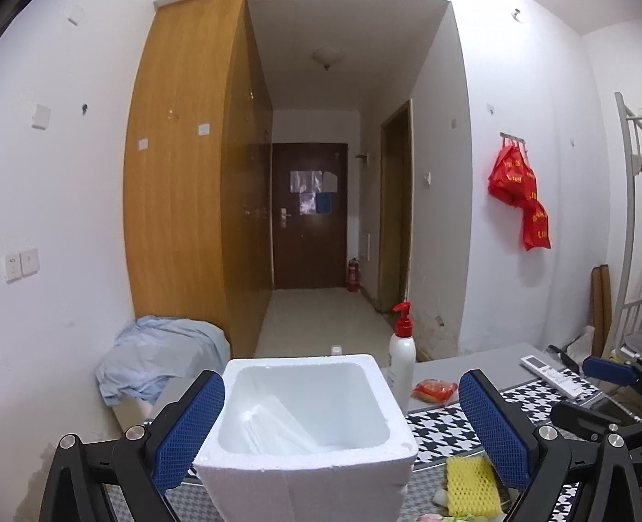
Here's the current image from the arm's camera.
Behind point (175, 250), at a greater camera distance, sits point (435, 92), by 0.2 metres.
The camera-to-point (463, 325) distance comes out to 1.4 metres.
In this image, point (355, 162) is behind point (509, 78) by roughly 2.6 metres.
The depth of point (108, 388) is 0.9 metres.
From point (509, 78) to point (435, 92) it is 0.5 metres.
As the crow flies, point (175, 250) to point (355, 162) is 3.0 metres.
